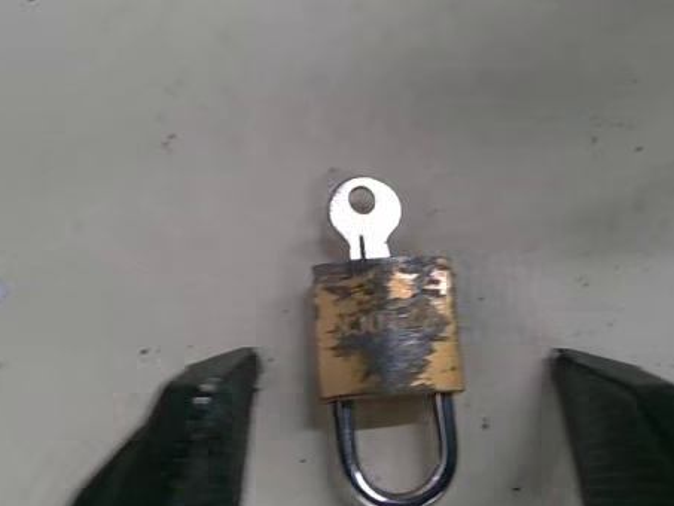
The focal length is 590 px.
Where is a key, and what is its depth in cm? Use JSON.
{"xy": [363, 218], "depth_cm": 10.1}
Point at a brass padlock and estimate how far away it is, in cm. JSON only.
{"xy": [386, 348], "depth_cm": 9.1}
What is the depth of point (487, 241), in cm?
10.4
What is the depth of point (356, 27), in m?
0.109
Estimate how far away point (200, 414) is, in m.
0.082
